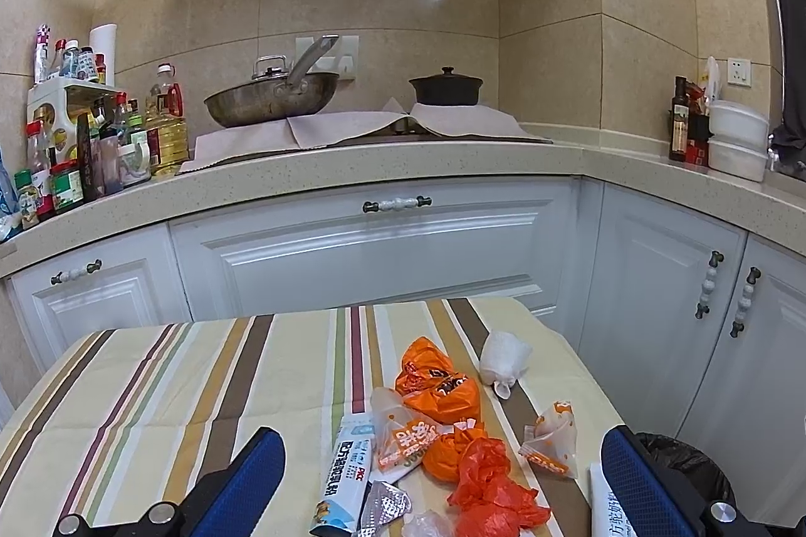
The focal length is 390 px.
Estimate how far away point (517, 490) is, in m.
0.24
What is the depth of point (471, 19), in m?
0.99
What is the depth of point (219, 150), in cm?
59.1
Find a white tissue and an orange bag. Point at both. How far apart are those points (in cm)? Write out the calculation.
White tissue: pixel (504, 355), depth ≈ 37.9 cm
Orange bag: pixel (428, 383), depth ≈ 34.1 cm
Difference across the image ≈ 7.7 cm
Depth difference = 37.9 − 34.1 = 3.8 cm
Total distance = √(difference across the image² + depth difference²) = √(7.7² + 3.8²) = 8.6 cm
